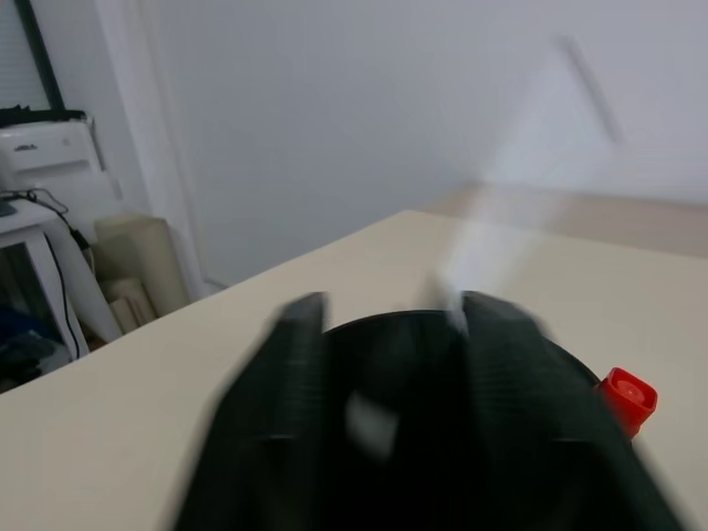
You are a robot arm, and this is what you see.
dist the surface at x=138, y=24 to the surface at x=278, y=270	107 centimeters.
the surface at x=102, y=19 depth value	111 centimeters.
real distance the surface at x=42, y=238 to the surface at x=102, y=19	59 centimeters.
nearer of the surface at x=42, y=238 and the surface at x=278, y=270	The surface at x=278, y=270.
the surface at x=138, y=24 camera depth	116 centimeters.
